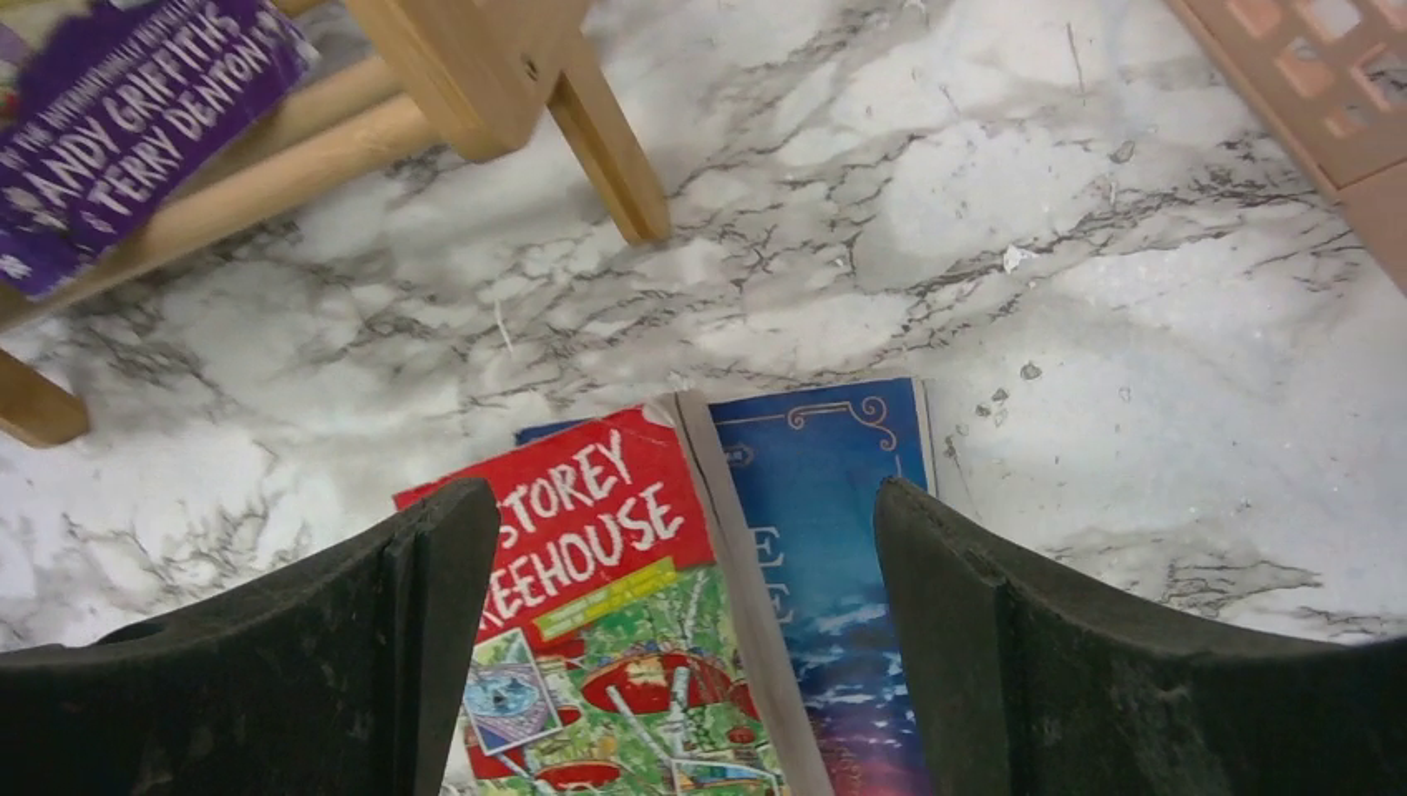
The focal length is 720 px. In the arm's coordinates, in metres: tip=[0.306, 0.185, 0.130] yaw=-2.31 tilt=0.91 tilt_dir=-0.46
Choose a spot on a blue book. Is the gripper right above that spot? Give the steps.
Blue book: at (823, 440)
Spot straight below the gripper: (782, 457)
Error right in the image ≈ 0.014 m
Error up in the image ≈ 0.006 m
Image right, in the arm's axes = (cos(yaw), sin(yaw)) = (cos(-2.31), sin(-2.31)) = (-0.674, -0.739)
Image up, in the arm's axes = (-sin(yaw), cos(yaw)) = (0.739, -0.674)
Move = error right · image right + error up · image up = 0.014 · (-0.674, -0.739) + 0.006 · (0.739, -0.674) = (-0.005, -0.014) m
Target = tip + move = (0.306, 0.185) + (-0.005, -0.014) = (0.301, 0.171) m
Distance to move = √((-0.005)² + (-0.014)²) = 0.015 m
Lined up (within 0.02 m)? 0.015 < 0.02, so yes
